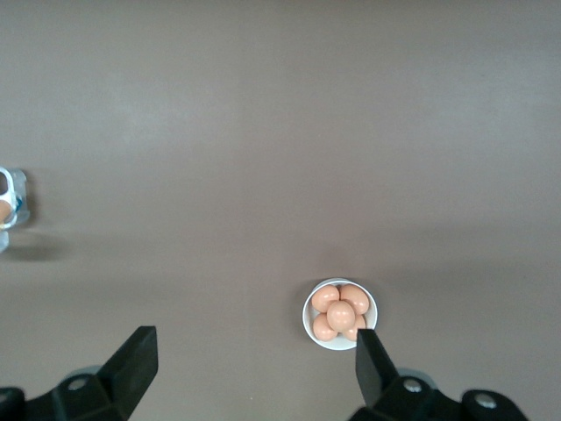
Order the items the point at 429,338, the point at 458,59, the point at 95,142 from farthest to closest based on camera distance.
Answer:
the point at 429,338, the point at 95,142, the point at 458,59

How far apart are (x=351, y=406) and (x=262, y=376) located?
0.170m

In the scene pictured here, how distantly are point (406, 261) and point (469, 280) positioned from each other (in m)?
0.112

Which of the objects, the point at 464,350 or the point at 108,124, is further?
the point at 464,350

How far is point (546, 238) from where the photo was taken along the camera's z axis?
0.551 m

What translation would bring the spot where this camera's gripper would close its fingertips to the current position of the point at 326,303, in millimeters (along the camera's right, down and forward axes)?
(80, 85, 371)

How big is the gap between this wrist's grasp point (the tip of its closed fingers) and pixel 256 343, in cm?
46.8

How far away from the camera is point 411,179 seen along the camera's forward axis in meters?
0.542

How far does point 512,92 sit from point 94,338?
2.657ft

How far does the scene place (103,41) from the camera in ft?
1.714

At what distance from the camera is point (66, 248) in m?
0.578

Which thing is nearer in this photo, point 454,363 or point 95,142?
point 95,142

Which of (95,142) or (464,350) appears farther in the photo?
(464,350)

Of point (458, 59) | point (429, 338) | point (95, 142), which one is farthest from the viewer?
point (429, 338)

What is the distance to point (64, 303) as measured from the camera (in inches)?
23.41

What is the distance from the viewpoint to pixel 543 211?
1.784ft

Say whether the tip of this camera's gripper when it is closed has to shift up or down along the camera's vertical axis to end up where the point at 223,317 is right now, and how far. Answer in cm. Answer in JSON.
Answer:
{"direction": "down", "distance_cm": 12.5}

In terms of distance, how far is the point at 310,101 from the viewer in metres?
0.527

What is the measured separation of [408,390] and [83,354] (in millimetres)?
679

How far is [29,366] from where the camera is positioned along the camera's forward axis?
0.616m

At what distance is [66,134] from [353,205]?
0.482m

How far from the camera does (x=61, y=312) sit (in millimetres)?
598

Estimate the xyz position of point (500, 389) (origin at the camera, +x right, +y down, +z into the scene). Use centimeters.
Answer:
(38.5, 31.5, 59.5)

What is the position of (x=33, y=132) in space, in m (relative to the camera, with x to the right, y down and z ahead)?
(-0.407, -0.131, 0.549)

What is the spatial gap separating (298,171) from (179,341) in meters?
0.366

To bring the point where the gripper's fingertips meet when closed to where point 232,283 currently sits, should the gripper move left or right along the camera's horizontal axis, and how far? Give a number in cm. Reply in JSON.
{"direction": "left", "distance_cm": 7.4}

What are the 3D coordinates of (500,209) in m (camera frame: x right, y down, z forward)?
(0.353, -0.004, 0.546)
